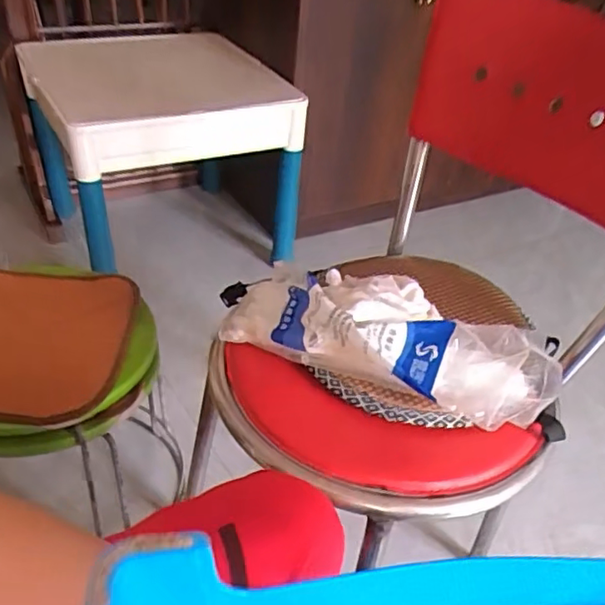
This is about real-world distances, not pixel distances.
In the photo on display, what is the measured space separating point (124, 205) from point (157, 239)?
13.0cm

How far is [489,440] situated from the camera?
602mm

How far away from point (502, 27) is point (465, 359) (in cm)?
37.8

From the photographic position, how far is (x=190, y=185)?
1858 millimetres

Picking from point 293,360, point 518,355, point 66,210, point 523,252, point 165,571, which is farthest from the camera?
point 523,252

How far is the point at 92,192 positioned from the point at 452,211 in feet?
3.948

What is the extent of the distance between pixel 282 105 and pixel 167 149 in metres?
0.245

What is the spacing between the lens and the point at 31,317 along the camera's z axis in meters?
0.802

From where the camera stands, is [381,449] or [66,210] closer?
[381,449]

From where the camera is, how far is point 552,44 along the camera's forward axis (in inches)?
26.85

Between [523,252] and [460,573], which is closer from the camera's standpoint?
[460,573]

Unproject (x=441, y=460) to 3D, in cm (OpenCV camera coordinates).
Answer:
(14.3, 16.4, 59.7)

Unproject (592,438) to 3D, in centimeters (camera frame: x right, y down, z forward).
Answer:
(60.1, 28.7, 121.2)

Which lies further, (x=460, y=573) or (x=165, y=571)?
(x=460, y=573)

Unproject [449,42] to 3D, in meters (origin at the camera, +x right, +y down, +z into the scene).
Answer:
(0.169, -0.294, 0.735)

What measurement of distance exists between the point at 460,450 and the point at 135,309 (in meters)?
0.475

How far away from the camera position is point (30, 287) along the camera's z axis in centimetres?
83.2

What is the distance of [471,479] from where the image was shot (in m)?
0.566

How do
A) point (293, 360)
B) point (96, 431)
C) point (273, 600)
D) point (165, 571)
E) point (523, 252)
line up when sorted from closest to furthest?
point (165, 571) < point (273, 600) < point (293, 360) < point (96, 431) < point (523, 252)

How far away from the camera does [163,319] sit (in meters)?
1.339

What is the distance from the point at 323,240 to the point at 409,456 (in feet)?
3.906

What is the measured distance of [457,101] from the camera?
749 millimetres

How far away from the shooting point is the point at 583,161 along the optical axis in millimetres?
676
